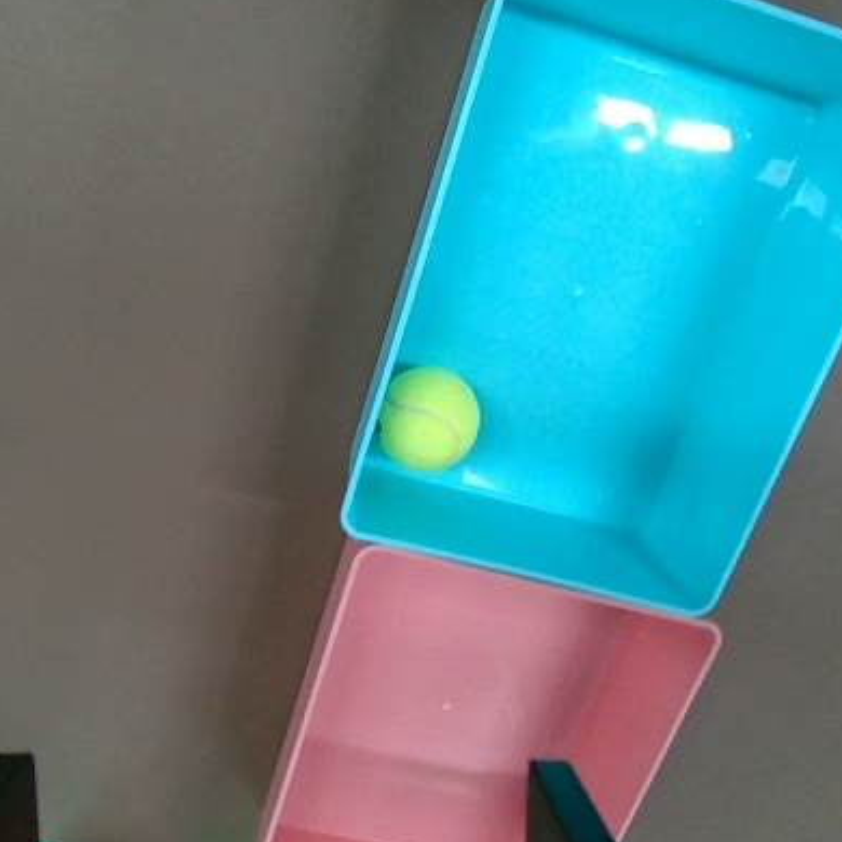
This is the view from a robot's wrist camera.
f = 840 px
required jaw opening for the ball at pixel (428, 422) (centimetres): 6.3
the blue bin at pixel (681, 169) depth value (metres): 0.519
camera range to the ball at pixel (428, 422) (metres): 0.505
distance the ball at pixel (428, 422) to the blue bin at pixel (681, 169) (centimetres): 22.6
